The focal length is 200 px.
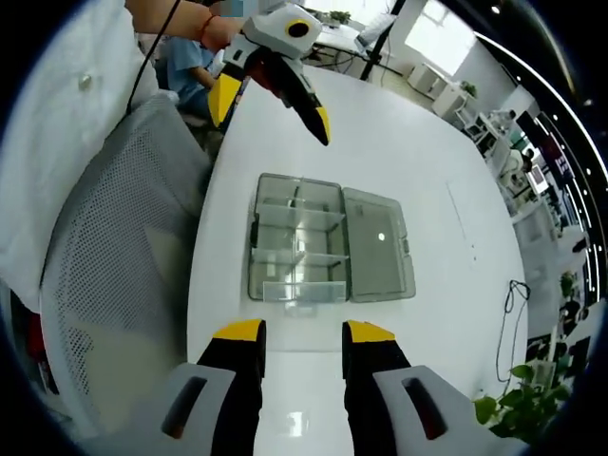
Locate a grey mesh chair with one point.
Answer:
(114, 238)

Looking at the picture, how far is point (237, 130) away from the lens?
0.34 m

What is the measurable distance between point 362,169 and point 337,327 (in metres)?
0.29

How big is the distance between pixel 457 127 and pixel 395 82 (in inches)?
59.20

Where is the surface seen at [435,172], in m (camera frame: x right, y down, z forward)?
(0.364, -0.168, 0.456)

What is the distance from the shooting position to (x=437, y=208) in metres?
0.39

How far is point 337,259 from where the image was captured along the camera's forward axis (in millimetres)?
241

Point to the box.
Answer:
[323, 252]

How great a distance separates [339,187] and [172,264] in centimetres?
25.2

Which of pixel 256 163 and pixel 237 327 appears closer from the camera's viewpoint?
pixel 237 327

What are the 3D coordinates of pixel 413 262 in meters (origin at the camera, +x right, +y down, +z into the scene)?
(0.191, 0.053, 0.315)

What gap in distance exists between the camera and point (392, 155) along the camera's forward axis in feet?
1.39

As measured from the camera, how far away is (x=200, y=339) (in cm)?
19.6

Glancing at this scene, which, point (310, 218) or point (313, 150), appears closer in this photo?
point (310, 218)

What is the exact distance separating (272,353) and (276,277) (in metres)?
0.10

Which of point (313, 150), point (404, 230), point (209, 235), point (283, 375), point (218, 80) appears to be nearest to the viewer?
point (218, 80)

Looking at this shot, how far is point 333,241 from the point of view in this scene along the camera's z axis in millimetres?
278

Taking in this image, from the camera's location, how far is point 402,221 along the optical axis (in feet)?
0.99

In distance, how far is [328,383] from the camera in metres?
0.21
